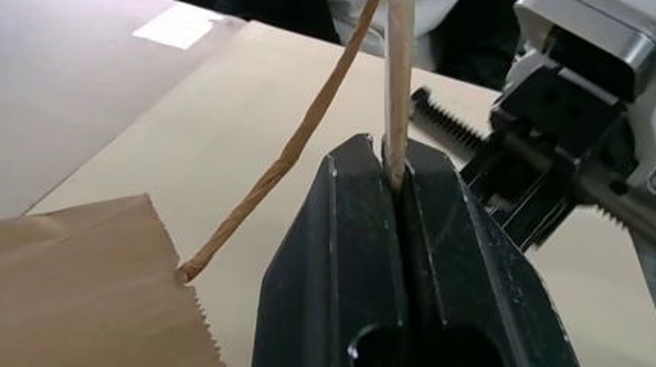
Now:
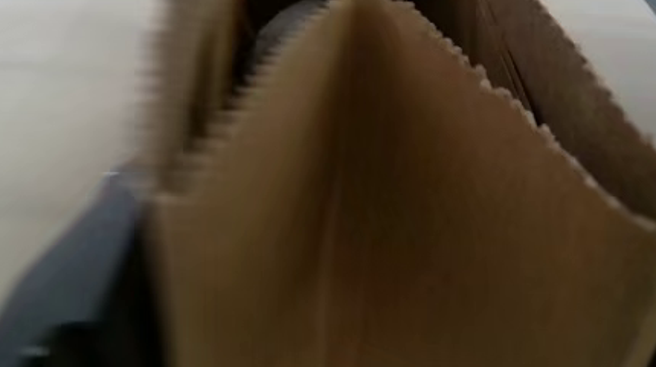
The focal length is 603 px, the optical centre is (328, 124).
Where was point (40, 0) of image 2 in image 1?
[119, 193]
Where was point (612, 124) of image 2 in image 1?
on the gripper
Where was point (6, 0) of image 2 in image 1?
[93, 186]
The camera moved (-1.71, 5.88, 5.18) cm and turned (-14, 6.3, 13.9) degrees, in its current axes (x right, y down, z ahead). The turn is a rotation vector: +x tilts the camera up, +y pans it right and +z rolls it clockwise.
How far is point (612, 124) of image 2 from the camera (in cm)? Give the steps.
Match in image 1: it moves with the camera, so can't triangulate
Depth ≈ 6.4 cm
